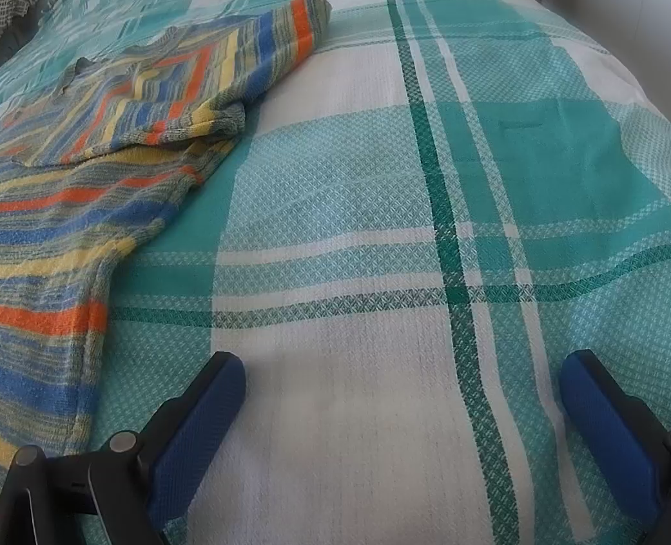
the point at (252,319) distance from viewpoint = 0.115 metres
the point at (311,516) depth (from camera) = 0.079 metres
the point at (212,15) ↔ the point at (252,319) distance = 0.398 metres
the point at (212,15) depth = 0.358 metres
which nearer the point at (531,414) vs the point at (225,147) = the point at (531,414)
